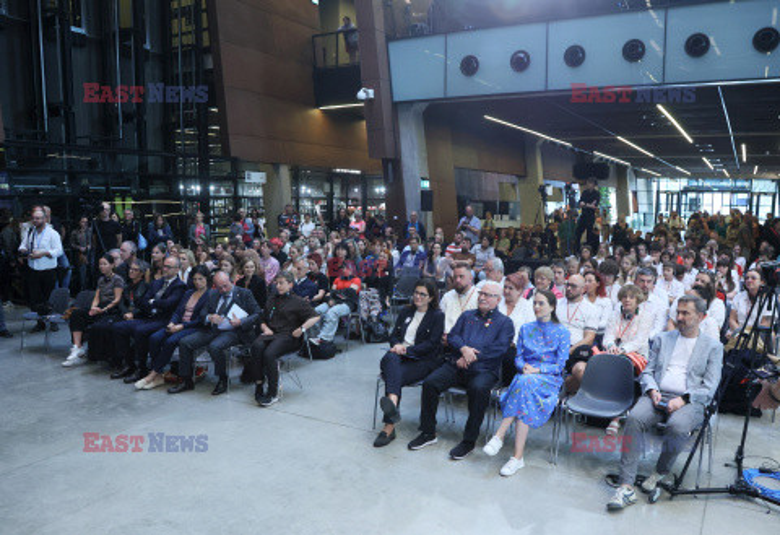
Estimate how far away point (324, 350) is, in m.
7.46
